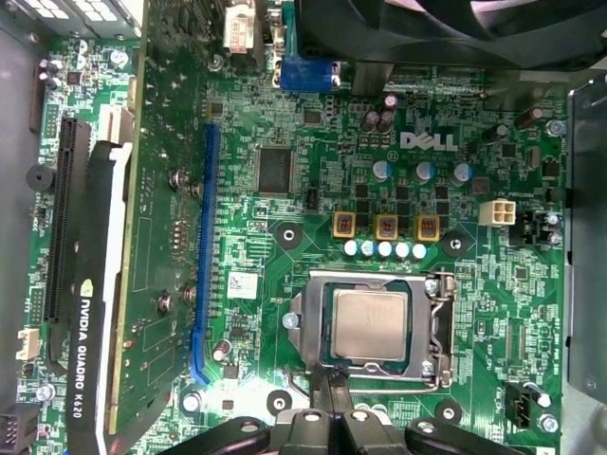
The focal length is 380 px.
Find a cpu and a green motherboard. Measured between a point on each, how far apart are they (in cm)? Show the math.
Cpu: pixel (370, 325), depth ≈ 16.3 cm
Green motherboard: pixel (313, 133), depth ≈ 17.3 cm
Gap across the image ≈ 8.9 cm
Depth gap = 17.3 - 16.3 = 1.0 cm
Total distance = √(gap across the image² + depth gap²) = √(8.9² + 1.0²) = 9.0 cm
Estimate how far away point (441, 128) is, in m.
0.173
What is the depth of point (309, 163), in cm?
17.2
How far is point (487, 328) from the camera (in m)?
0.168
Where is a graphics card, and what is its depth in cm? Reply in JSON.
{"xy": [96, 314], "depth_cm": 9.9}
